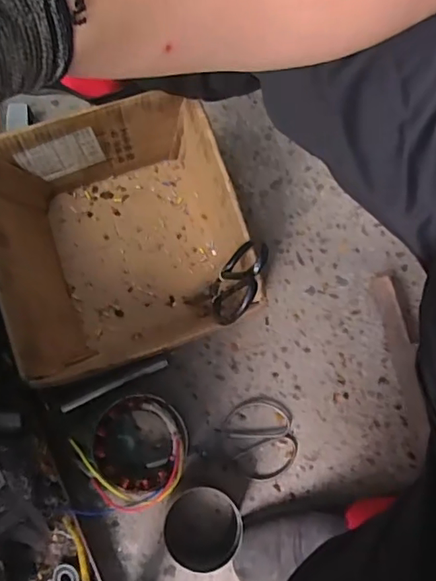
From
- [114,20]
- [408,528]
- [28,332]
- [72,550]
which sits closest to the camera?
[114,20]

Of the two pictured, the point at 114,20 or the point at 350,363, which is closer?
the point at 114,20

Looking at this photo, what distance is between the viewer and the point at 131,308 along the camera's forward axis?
724 millimetres

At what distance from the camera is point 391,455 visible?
0.716m

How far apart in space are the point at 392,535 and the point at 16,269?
0.482 meters

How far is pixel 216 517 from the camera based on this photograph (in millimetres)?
682

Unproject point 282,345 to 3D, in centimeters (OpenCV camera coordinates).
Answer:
(8.9, 7.6, 73.8)

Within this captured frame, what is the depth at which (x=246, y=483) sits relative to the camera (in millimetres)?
699

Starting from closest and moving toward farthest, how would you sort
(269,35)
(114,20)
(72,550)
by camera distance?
(114,20) < (269,35) < (72,550)

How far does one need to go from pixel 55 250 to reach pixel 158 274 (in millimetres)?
147

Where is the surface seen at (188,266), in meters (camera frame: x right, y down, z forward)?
(-0.042, -0.034, 0.747)

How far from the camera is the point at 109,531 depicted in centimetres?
67.4

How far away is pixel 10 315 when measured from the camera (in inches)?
22.87

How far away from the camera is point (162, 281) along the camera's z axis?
2.431ft

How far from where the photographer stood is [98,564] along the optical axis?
65.8 centimetres

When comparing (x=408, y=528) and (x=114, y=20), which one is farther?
(x=408, y=528)

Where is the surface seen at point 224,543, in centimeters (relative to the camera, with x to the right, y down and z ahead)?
(0.7, 31.1, 66.1)

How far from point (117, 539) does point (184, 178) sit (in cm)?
49.7

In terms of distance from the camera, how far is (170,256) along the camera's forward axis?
0.747 metres

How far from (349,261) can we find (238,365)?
0.722ft

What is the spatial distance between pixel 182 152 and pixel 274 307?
26.1cm

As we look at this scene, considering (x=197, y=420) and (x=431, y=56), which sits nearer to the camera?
(x=431, y=56)

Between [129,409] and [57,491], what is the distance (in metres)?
0.137
